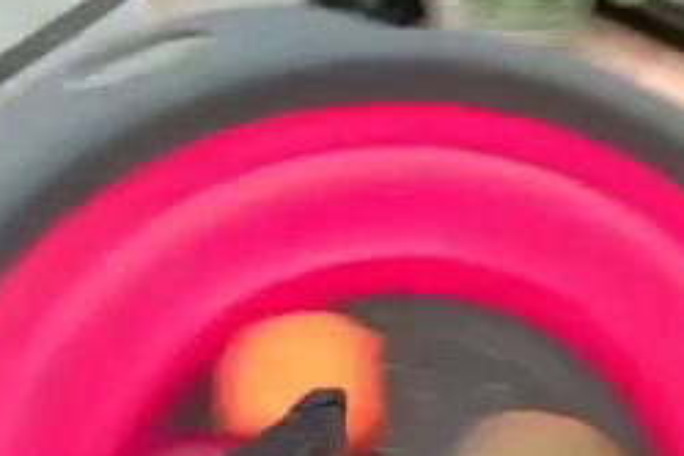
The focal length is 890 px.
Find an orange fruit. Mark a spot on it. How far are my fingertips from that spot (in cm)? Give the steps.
Where the fingertips would meet: at (548, 426), depth ≈ 11.0 cm
Orange fruit: at (303, 352), depth ≈ 21.6 cm
Ahead = object depth - fingertip depth = 21.6 - 11.0 = 10.6 cm
Right of the fingertips ≈ -4.9 cm
Down from the fingertips ≈ 0.1 cm
Straight-line distance = sqrt(ahead^2 + right^2 + down^2) = sqrt(10.6^2 + (-4.9)^2 + 0.1^2) = 11.7 cm
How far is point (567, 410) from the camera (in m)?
0.234
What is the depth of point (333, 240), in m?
0.229
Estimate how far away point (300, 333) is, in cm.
21.9
